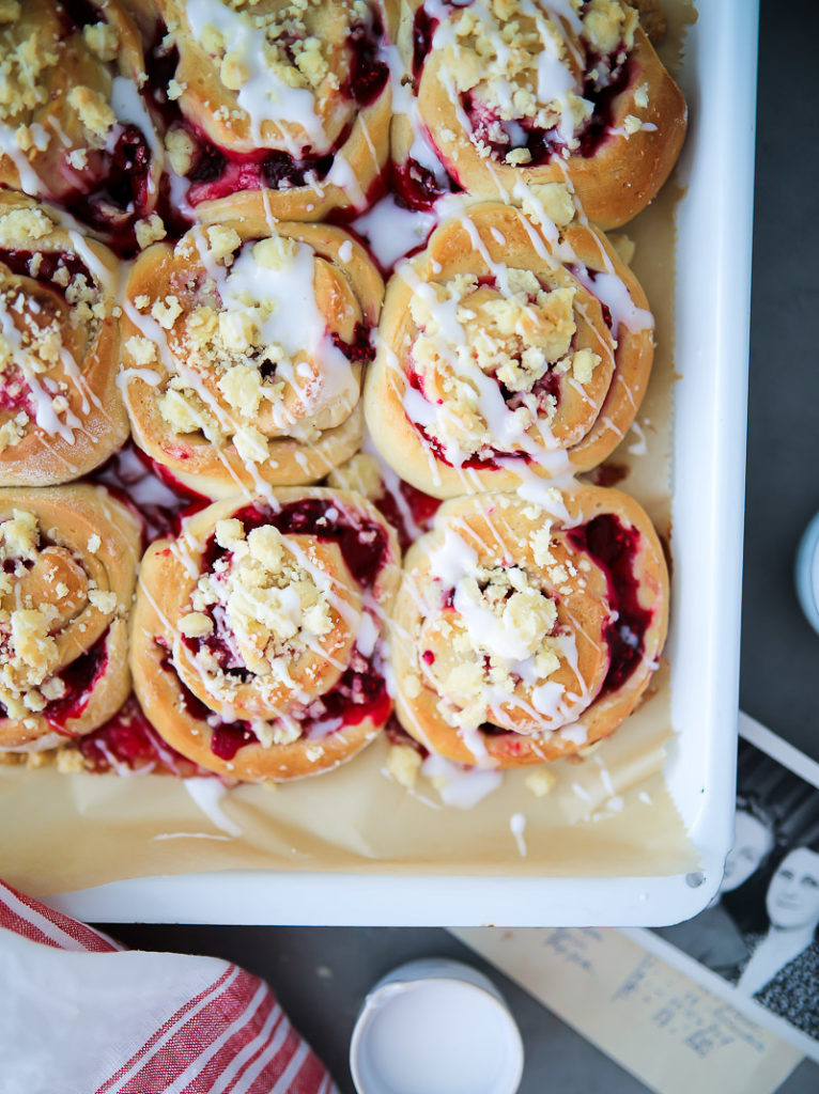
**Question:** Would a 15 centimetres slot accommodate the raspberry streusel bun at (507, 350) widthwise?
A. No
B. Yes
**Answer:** B.

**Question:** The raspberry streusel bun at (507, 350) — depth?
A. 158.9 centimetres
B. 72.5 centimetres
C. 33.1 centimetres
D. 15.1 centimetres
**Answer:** C.

